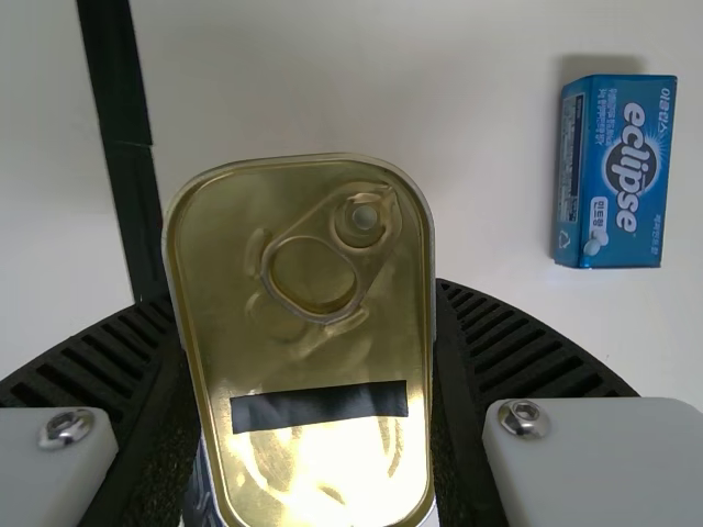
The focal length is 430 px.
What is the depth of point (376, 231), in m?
0.088
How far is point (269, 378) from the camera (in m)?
0.092
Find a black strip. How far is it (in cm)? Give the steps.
Location: (116, 121)
Edges: (104, 152), (151, 143)
Span in the image = sqrt((151 - 104)^2 + (152 - 143)^2) = 48 px
True span: about 1.9 cm
Depth = focal length * true span / span in the image = 430 * 1.9 / 48 = 17.0 cm
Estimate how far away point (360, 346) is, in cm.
9.2
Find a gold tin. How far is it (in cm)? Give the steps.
Location: (313, 361)
Edges: (181, 340), (433, 340)
Span in the image = 433 - 181 = 252 px
True span: about 5.3 cm
Depth = focal length * true span / span in the image = 430 * 5.3 / 252 = 9.0 cm
